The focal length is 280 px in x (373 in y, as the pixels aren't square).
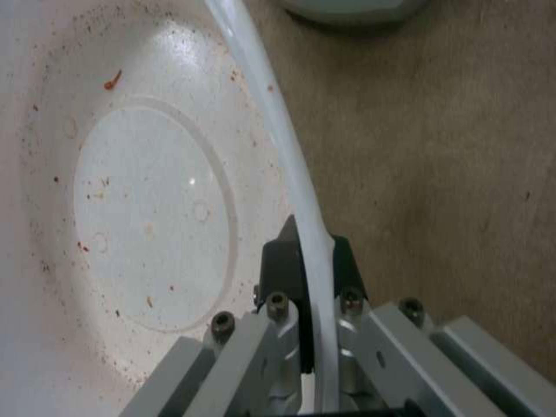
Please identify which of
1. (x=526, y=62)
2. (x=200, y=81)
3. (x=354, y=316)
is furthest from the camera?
(x=526, y=62)

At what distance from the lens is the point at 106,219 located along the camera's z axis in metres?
0.177

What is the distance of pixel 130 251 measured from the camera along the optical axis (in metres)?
0.177

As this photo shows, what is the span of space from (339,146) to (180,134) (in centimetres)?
61.3

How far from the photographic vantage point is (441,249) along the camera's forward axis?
0.636 m

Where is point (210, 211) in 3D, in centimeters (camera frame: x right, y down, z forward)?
(-3.9, 0.2, 16.3)

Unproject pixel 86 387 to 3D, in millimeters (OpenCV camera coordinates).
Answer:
(-123, 87, 179)

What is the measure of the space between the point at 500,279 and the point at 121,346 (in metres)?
0.707

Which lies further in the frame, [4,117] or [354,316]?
[4,117]

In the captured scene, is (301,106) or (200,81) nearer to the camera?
(200,81)

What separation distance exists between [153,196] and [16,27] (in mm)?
92

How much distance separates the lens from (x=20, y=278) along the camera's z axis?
174mm

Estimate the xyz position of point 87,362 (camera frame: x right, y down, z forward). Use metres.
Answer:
(-0.125, 0.077, 0.184)

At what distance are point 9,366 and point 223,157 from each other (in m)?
0.160

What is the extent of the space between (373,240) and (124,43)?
0.646 metres

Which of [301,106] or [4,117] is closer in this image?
[4,117]

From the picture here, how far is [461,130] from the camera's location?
61.9cm

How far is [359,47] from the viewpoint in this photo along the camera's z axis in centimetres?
69.2

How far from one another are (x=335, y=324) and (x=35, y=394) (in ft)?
0.627

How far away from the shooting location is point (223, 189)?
160mm

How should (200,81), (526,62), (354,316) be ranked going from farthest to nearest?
(526,62), (200,81), (354,316)

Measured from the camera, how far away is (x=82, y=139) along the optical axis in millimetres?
172

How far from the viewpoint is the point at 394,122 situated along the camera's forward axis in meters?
0.674
